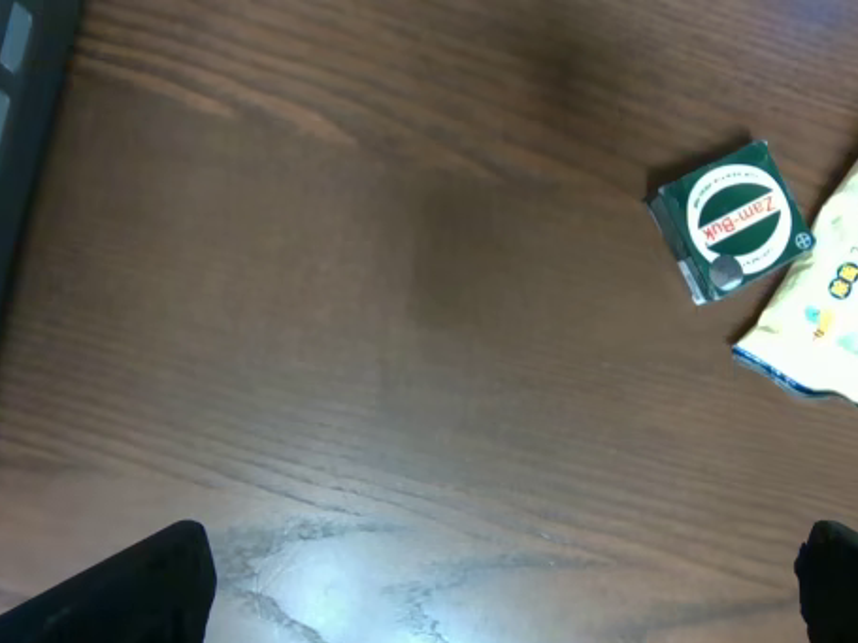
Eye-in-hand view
The green packet measures 2.6 inches across.
The green packet has a depth from the camera of 12.0 inches.
